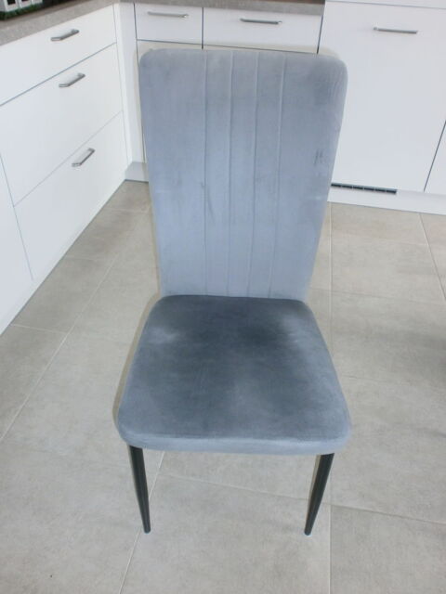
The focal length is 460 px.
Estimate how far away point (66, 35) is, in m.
1.57
